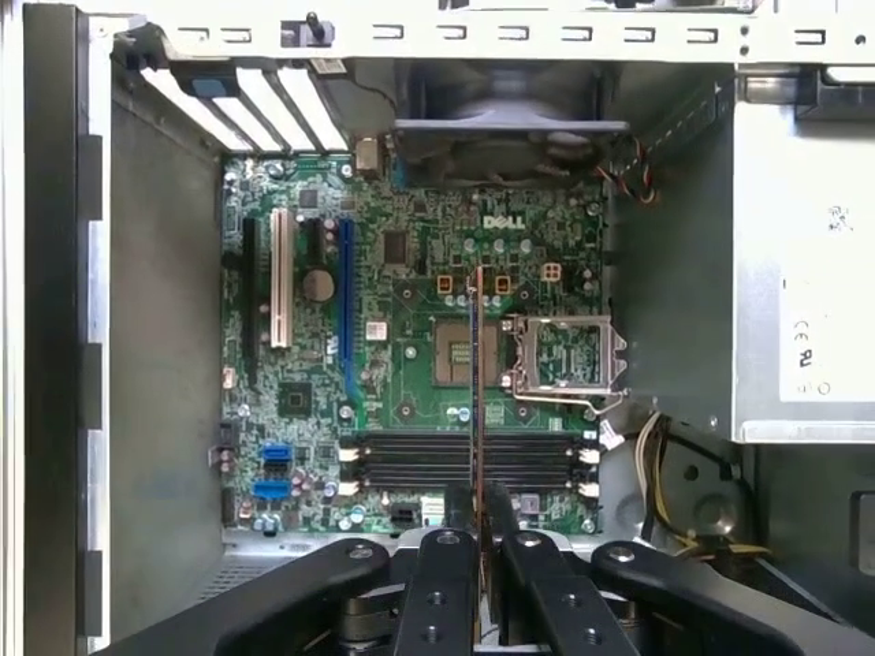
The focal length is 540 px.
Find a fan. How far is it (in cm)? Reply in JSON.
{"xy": [514, 123], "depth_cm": 20.4}
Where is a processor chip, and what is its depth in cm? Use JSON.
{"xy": [451, 334], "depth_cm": 34.6}
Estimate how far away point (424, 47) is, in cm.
18.9
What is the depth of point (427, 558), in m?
0.11
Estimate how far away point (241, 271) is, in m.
0.34
